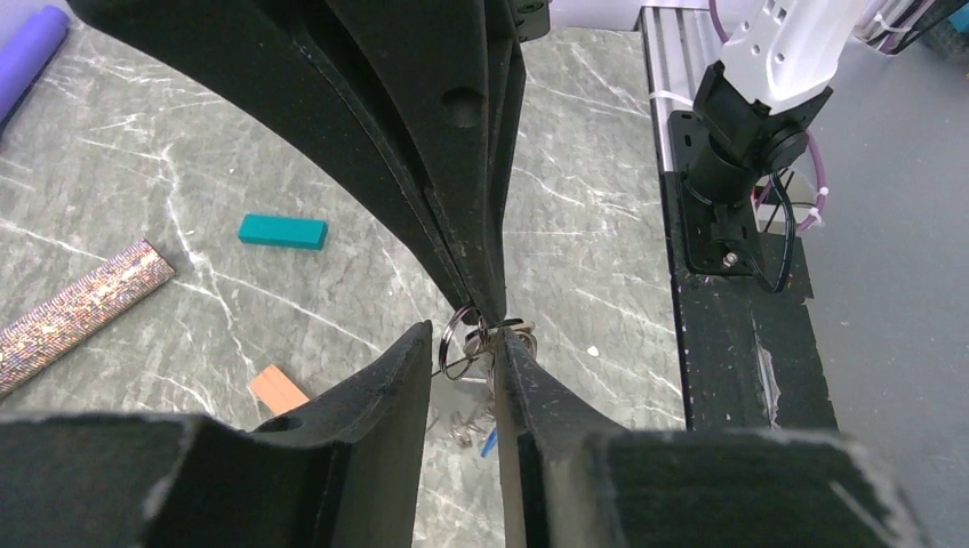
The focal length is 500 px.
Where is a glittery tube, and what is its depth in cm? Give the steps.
Position in the image: (80, 312)
Edges: (59, 294), (89, 336)
Size in the image = √((89 − 59)² + (336 − 294)²) = 52 px
Physical size ≈ 3.9 cm
Depth = focal length × physical size / size in the image = 500 × 3.9 / 52 = 37.5 cm
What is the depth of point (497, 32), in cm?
11.7
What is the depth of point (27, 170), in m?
0.488
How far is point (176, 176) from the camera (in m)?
0.489
